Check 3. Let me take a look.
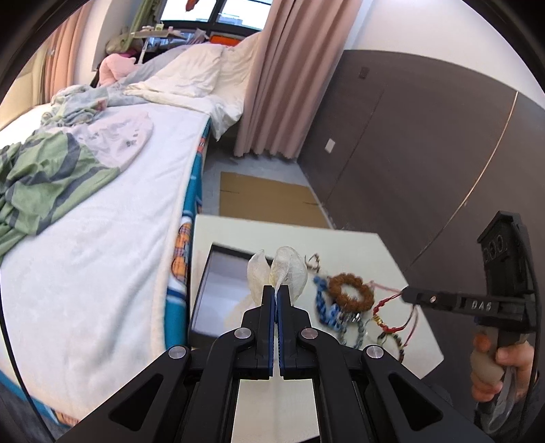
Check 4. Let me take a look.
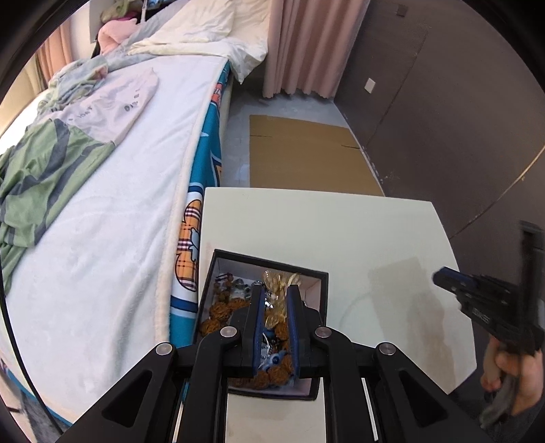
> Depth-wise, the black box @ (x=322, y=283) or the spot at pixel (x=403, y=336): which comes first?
the black box @ (x=322, y=283)
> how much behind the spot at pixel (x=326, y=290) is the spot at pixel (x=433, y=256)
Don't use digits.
eleven centimetres
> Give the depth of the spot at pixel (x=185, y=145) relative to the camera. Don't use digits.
thirty-three centimetres
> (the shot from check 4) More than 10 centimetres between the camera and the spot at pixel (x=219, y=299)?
yes
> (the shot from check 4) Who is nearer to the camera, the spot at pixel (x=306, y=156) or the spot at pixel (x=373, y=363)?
the spot at pixel (x=373, y=363)
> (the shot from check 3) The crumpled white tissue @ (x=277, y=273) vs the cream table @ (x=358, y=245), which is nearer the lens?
the crumpled white tissue
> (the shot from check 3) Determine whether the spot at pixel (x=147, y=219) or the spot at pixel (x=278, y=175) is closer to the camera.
the spot at pixel (x=147, y=219)
